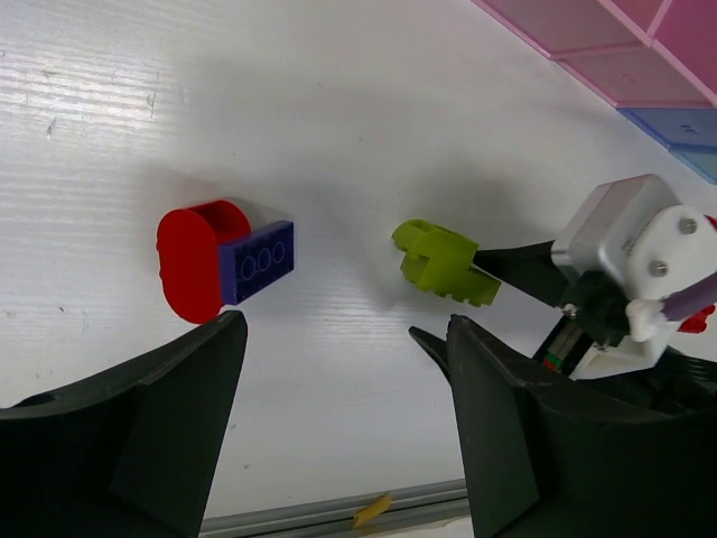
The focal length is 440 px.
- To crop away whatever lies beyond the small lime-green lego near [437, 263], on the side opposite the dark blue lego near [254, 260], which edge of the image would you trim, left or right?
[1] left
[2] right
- [2]
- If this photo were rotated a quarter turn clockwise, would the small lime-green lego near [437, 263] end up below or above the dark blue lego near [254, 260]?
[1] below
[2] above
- [1]
